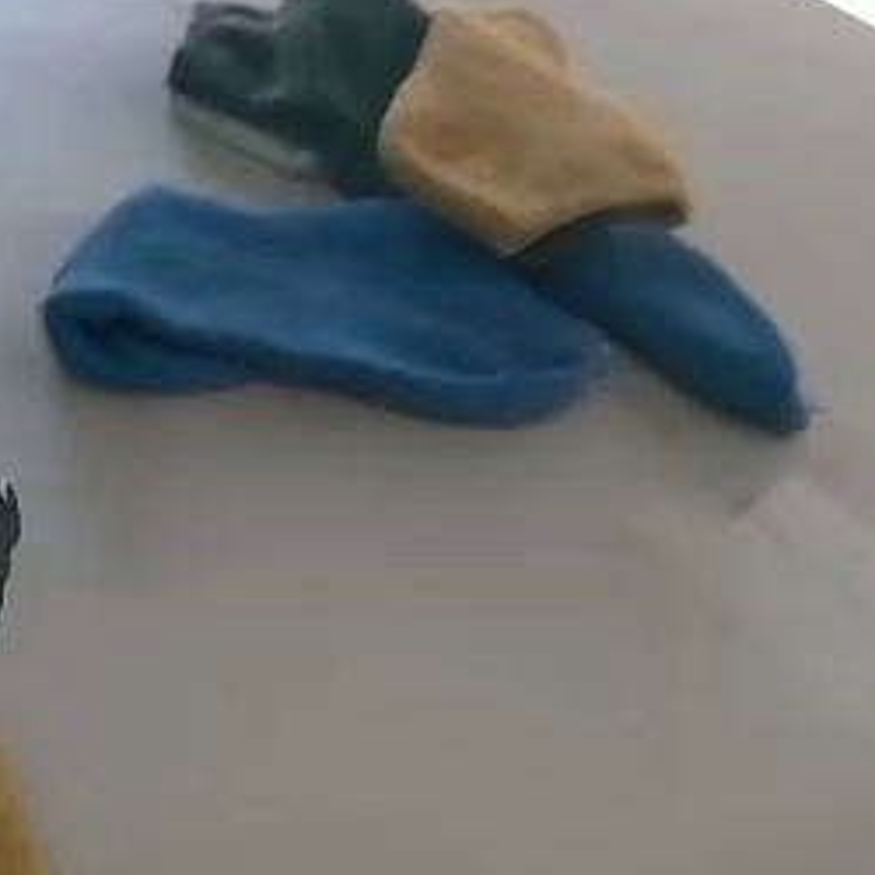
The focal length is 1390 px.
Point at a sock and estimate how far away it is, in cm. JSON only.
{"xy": [187, 295], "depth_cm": 32.2}
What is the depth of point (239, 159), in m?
0.42
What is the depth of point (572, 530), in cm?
30.5
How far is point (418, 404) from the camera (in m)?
0.33
